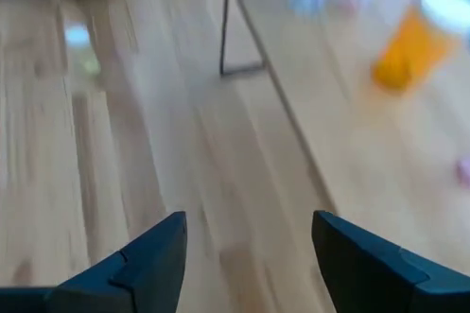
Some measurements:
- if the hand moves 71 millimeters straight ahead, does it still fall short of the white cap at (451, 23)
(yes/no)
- yes
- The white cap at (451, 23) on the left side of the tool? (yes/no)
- no
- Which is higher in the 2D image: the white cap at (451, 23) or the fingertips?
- the white cap at (451, 23)
